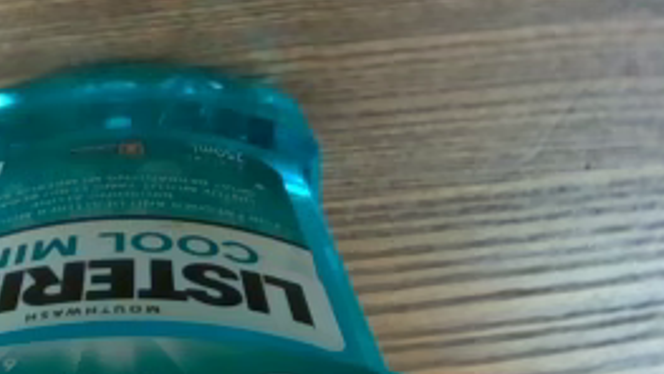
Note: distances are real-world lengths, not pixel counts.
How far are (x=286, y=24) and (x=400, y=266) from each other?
0.217ft

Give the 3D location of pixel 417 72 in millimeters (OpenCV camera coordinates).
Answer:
(17, -25, 187)

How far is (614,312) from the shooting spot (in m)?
0.223

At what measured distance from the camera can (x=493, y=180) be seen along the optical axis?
7.93 inches

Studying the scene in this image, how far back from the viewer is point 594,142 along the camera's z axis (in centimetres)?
20.3

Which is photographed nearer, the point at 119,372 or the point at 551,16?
the point at 119,372

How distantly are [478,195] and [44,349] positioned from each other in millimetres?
141

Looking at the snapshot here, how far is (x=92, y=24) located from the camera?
167 millimetres

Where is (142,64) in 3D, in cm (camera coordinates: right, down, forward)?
(-4.0, -2.6, 17.2)

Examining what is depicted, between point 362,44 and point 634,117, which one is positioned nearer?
point 362,44

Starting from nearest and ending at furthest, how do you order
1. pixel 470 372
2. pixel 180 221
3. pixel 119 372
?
pixel 119 372, pixel 180 221, pixel 470 372

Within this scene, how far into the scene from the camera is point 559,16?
0.619 feet

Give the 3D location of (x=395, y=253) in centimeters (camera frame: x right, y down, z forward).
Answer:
(1.4, 1.6, 20.4)

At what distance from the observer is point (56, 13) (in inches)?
6.47

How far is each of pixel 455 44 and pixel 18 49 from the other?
9.3 centimetres

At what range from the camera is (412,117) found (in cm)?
19.1

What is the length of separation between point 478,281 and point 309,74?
0.069m

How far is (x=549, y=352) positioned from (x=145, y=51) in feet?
0.423

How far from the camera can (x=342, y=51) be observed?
0.595ft

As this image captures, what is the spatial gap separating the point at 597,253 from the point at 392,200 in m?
0.053

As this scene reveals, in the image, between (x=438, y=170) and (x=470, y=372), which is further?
(x=470, y=372)

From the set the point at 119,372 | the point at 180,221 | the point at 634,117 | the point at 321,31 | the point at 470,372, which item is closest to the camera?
the point at 119,372

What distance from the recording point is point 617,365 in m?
0.230
